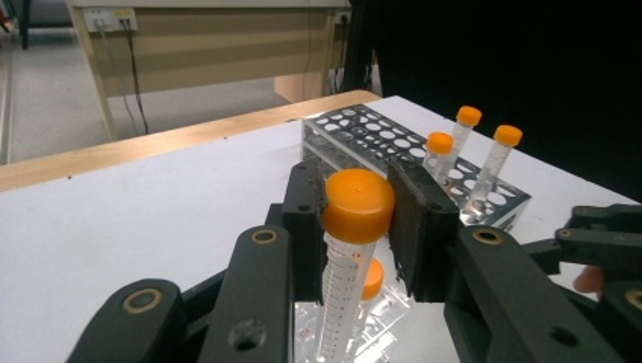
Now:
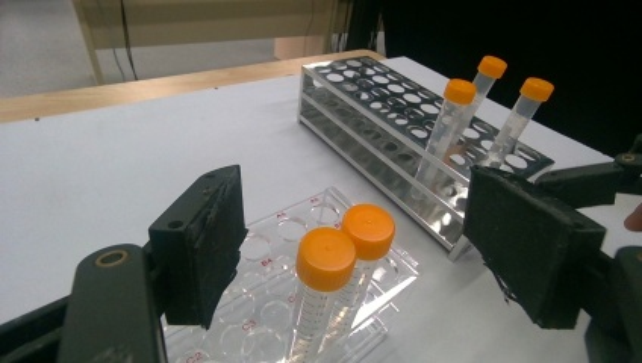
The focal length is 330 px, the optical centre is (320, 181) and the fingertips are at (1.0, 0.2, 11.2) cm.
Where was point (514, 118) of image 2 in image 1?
[491, 160]
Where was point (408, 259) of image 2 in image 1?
[399, 294]
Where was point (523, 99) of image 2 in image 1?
[496, 144]
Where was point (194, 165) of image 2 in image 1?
[211, 213]
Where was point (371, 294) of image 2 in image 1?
[373, 326]
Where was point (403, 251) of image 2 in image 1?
[395, 288]
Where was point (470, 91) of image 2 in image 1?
[447, 143]
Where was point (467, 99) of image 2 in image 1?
[445, 149]
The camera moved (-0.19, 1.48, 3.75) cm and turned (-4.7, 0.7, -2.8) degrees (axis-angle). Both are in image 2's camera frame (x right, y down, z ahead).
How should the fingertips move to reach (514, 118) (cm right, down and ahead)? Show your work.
Same point in image 1: (491, 160)
Lens distortion: small
With the camera's turn undone = (491, 160) rotated by (4.7, -0.7, 2.8) degrees = (489, 141)
Disparity in x = 489 - 514 = -25 px
Pixels from centre = 489 - 320 = 169 px
Depth = (focal length * move right - pixels from centre * move ahead) / disparity = (330 * (-0.19) - 169 * 3.75) / (-25) = (-62.7 - 633.75) / (-25) = -696.45 / (-25) = 27.9 cm
Right of the camera = (x - centre x) * depth / focal length = (514 - 320) * 27.9 / 330 = 16.4 cm
Down from the camera = (y - centre y) * depth / focal length = (118 - 181) * 27.9 / 330 = -5.3 cm
From the fingertips = (right, down, depth) - fingertips = (16.4, -5.3, 27.9) - (1.0, 0.2, 11.2) = (15.4, -5.5, 16.7) cm
If I closed now, would that point be between the fingertips? no
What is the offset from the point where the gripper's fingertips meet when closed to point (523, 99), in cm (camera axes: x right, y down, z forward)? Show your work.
Same point in image 1: (496, 144)
Lens distortion: small
With the camera's turn undone = (496, 144) rotated by (4.7, -0.7, 2.8) degrees = (495, 125)
Disparity in x = 495 - 523 = -28 px
Pixels from centre = 495 - 320 = 175 px
Depth = (focal length * move right - pixels from centre * move ahead) / disparity = (330 * (-0.19) - 175 * 3.75) / (-28) = (-62.7 - 656.25) / (-28) = -718.95 / (-28) = 25.7 cm
Right of the camera = (x - centre x) * depth / focal length = (523 - 320) * 25.7 / 330 = 15.8 cm
Down from the camera = (y - centre y) * depth / focal length = (99 - 181) * 25.7 / 330 = -6.4 cm
From the fingertips = (right, down, depth) - fingertips = (15.8, -6.4, 25.7) - (1.0, 0.2, 11.2) = (14.8, -6.6, 14.5) cm
If I closed now, would that point be between the fingertips? no
